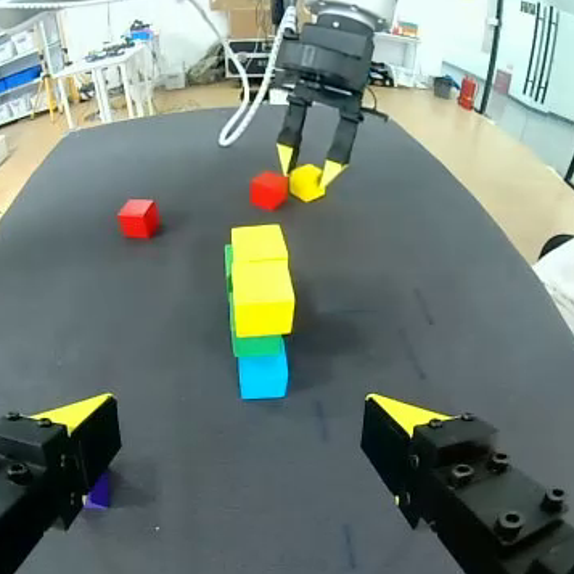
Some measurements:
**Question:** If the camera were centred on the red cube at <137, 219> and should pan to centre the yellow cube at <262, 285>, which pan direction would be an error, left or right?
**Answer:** Left.

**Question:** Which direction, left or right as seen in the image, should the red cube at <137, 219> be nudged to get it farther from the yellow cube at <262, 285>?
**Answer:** Left.

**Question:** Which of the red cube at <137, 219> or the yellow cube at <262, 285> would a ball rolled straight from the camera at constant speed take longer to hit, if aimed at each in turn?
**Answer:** The red cube.

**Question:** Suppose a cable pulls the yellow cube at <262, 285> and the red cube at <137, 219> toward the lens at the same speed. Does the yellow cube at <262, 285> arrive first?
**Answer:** Yes.

